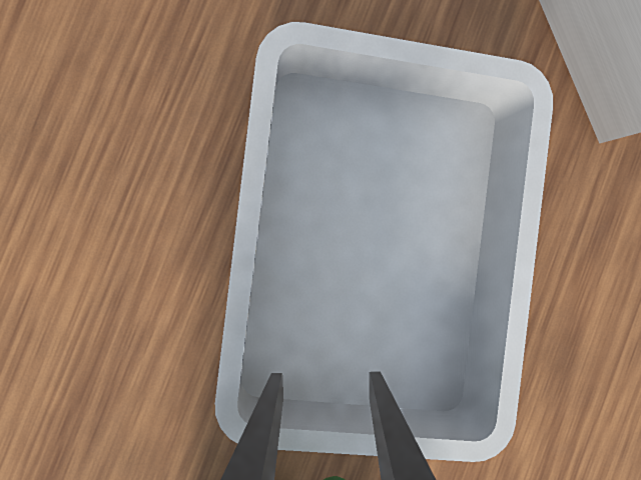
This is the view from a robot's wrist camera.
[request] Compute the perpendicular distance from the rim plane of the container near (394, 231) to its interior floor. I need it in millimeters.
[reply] 30mm
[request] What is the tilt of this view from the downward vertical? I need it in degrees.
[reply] 7 deg
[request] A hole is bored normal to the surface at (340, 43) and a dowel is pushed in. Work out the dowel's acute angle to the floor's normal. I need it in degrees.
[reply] 0 deg
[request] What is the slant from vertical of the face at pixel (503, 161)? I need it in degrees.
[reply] 0 deg
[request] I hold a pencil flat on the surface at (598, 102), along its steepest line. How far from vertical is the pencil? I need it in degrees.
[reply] 0 deg
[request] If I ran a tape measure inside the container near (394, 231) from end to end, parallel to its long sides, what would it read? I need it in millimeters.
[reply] 135mm
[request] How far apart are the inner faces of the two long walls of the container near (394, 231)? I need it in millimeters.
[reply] 96mm
